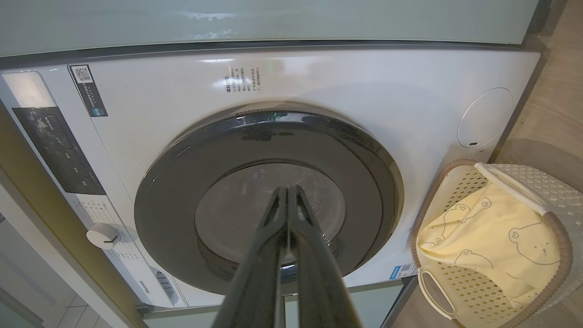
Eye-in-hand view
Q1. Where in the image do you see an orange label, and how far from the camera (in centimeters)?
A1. No orange label in this image

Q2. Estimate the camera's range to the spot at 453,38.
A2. 29.4 cm

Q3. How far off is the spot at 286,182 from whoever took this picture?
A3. 40.6 cm

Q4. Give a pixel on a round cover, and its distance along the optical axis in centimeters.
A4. 485,118, 37.1 cm

